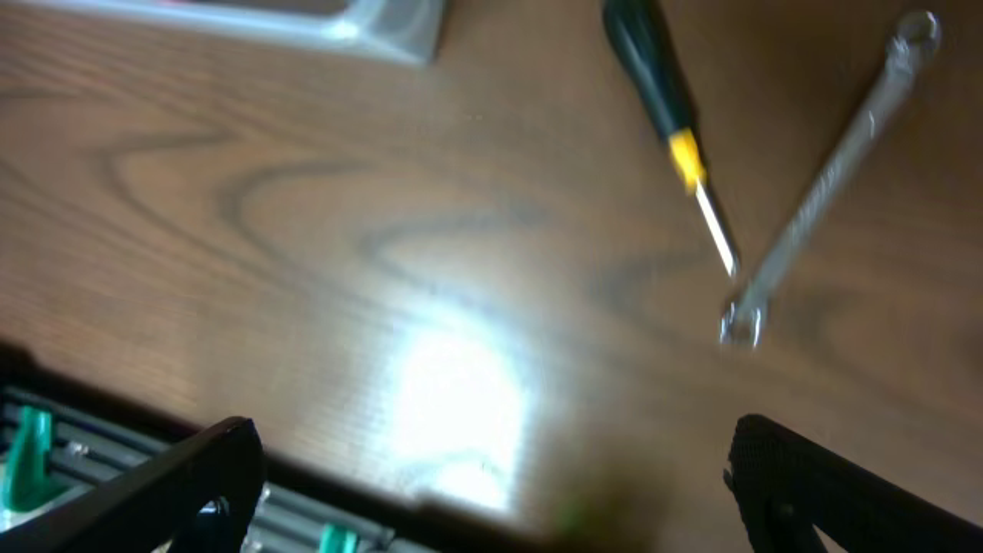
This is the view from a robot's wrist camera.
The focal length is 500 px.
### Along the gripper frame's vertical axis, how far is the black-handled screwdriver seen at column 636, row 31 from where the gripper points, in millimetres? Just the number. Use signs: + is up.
78

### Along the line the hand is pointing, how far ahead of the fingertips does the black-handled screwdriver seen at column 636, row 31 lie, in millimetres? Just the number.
183

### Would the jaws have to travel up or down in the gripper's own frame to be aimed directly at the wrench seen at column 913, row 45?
up

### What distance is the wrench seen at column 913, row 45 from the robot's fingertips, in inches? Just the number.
10.5

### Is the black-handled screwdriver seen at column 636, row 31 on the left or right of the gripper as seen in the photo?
right

